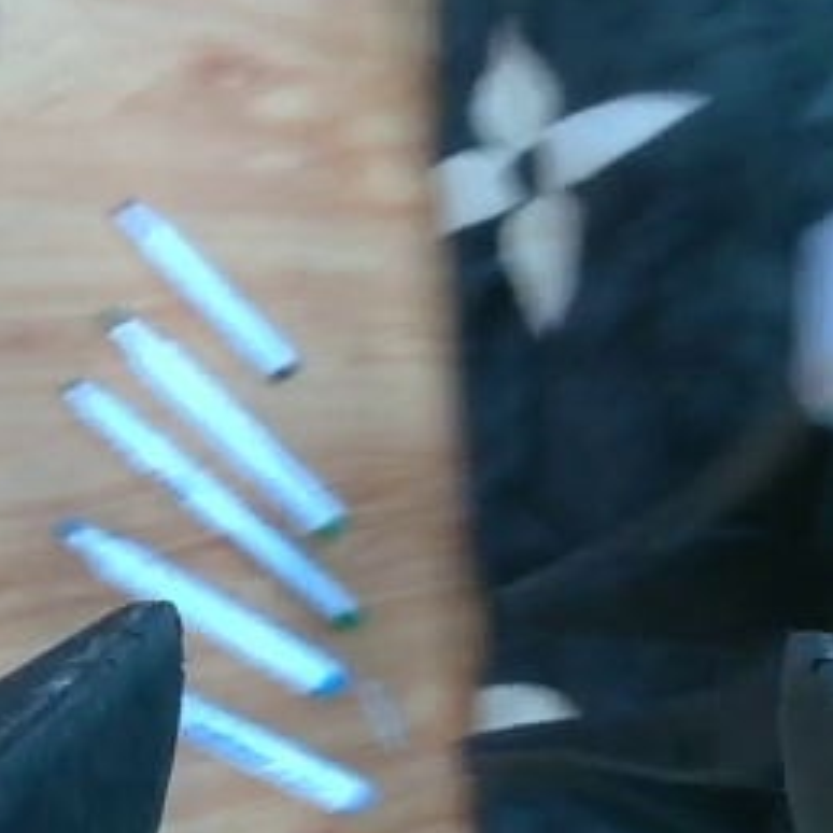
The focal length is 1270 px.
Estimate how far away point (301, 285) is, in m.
0.50
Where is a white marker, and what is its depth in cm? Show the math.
Location: (143, 221)
Endpoints: (125, 208), (290, 372)
Size in the image = sqrt((290 - 125)^2 + (372 - 208)^2) = 233 px
Actual size ≈ 8.2 cm
Depth = focal length * actual size / size in the image = 1270 * 8.2 / 233 = 44.7 cm
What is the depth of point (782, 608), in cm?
29.5
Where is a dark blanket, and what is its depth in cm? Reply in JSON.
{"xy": [702, 43], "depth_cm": 48.9}
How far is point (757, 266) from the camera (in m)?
0.45
